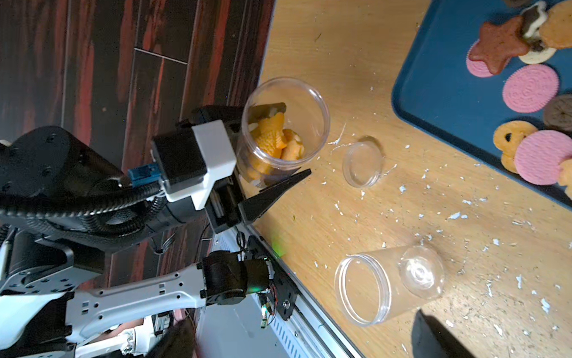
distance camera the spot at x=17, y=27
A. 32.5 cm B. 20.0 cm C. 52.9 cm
C
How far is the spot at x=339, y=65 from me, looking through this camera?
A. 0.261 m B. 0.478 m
B
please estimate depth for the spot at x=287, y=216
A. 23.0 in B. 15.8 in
A
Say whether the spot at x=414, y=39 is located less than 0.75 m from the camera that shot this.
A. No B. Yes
B
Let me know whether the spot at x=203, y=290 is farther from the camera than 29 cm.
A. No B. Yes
B
